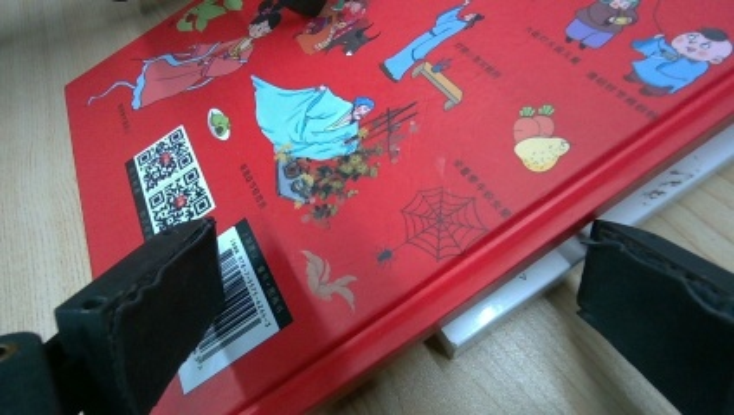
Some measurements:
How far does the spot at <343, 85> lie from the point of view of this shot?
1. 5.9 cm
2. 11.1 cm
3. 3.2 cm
2. 11.1 cm
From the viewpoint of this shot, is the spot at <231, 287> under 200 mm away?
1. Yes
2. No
1. Yes
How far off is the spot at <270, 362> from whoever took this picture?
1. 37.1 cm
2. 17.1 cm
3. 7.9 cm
3. 7.9 cm
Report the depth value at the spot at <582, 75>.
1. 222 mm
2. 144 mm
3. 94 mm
3. 94 mm
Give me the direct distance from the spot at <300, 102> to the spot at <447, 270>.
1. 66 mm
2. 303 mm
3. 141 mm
1. 66 mm
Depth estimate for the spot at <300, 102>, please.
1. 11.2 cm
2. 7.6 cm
1. 11.2 cm
